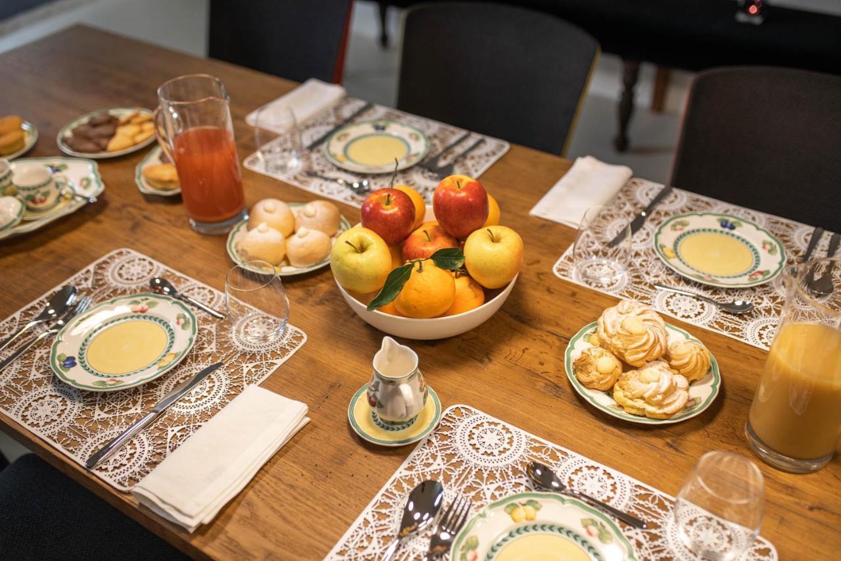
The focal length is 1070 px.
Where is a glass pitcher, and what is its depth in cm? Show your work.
Pixel: (202, 150)
Endpoints: (183, 75), (222, 233)
Size in pixels = sqrt((222 - 183)^2 + (233 - 75)^2) = 163 px
Actual size: about 24.3 cm
Depth = focal length * actual size / size in pixels = 1070 * 24.3 / 163 = 159.5 cm
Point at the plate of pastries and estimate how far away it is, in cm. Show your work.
Pixel: (642, 367)
Endpoints: (569, 344), (717, 390)
Size in pixels = sqrt((717 - 569)^2 + (390 - 344)^2) = 155 px
Actual size: about 19.1 cm
Depth = focal length * actual size / size in pixels = 1070 * 19.1 / 155 = 131.9 cm
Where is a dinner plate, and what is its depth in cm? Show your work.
Pixel: (541, 531)
Endpoints: (460, 531), (621, 533)
Size in pixels = sqrt((621 - 460)^2 + (533 - 531)^2) = 161 px
Actual size: about 17.7 cm
Depth = focal length * actual size / size in pixels = 1070 * 17.7 / 161 = 117.6 cm
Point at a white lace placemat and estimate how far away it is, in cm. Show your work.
Pixel: (498, 476)
Endpoints: (390, 479), (774, 550)
Size in pixels = sqrt((774 - 390)^2 + (550 - 479)^2) = 391 px
Actual size: about 45.1 cm
Depth = focal length * actual size / size in pixels = 1070 * 45.1 / 391 = 123.4 cm
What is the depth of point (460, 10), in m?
2.093
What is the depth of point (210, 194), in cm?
161.9
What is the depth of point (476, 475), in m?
1.246
